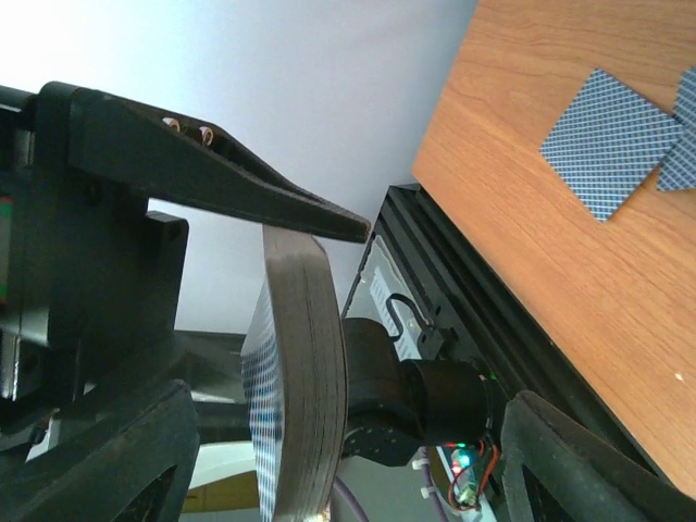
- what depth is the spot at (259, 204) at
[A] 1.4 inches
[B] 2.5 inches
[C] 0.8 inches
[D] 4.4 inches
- [D] 4.4 inches
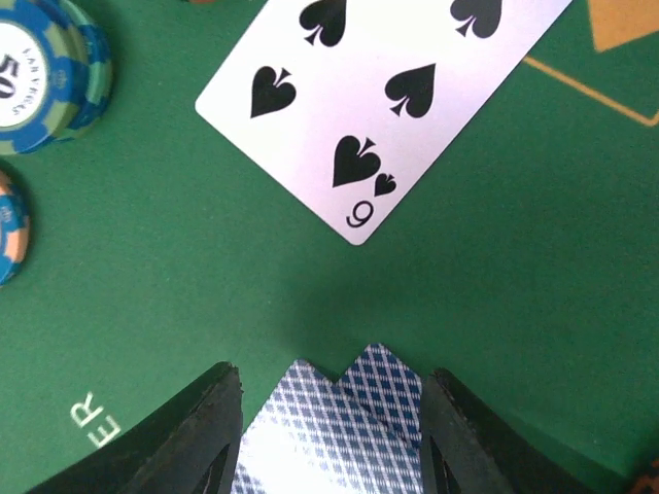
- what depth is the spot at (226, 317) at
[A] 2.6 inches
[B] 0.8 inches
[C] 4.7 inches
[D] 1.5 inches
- [C] 4.7 inches
